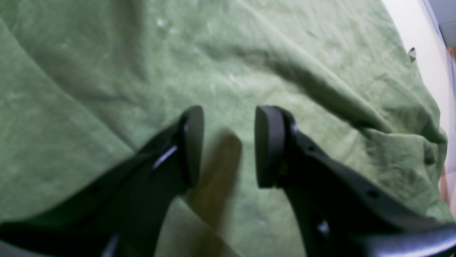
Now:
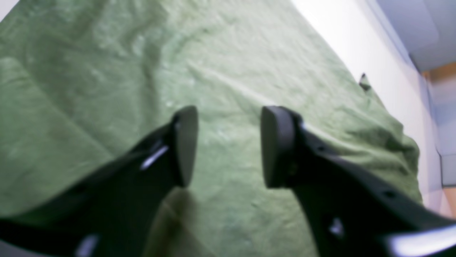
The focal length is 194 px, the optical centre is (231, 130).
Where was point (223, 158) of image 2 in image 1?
[234, 113]
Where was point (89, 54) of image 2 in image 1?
out of view
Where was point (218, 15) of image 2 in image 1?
out of view
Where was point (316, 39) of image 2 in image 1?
out of view
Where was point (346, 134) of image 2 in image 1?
[383, 110]
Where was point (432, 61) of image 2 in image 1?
out of view
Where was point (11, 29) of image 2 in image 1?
out of view
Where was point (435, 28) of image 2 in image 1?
out of view
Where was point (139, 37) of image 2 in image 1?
out of view
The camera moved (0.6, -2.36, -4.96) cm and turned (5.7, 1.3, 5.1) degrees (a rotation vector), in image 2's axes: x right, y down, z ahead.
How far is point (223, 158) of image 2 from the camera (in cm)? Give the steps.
Same point in image 1: (234, 113)
Lens distortion: small
Without the rotation = (234, 113) rotated by (-5.7, -1.3, -5.1) degrees = (229, 132)
Parallax in y = 132 - 158 = -26 px
Pixels from centre = 132 - 130 = 2 px
Depth = (focal length * move down - pixels from centre * move ahead) / parallax = (194 * (-2.36) - 2 * (-4.96)) / (-26) = (-457.84 - (-9.92)) / (-26) = -447.92 / (-26) = 17.2 cm
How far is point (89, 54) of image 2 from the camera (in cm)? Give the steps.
Same point in image 1: out of view, so can't triangulate
Estimated depth ≈ 13.7 cm
